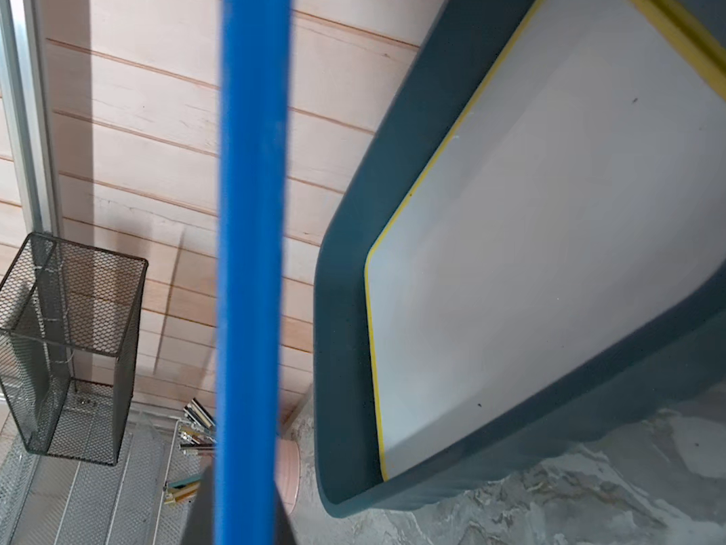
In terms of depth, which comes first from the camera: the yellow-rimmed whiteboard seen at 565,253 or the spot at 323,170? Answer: The yellow-rimmed whiteboard seen at 565,253
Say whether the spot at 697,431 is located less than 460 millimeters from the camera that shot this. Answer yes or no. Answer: Yes
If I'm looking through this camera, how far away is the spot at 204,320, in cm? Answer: Approx. 61.0 centimeters
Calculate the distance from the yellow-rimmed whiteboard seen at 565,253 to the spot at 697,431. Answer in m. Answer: Approx. 0.081 meters
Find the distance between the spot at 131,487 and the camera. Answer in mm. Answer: Approx. 636 millimeters
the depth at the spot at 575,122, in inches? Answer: Approx. 10.8 inches
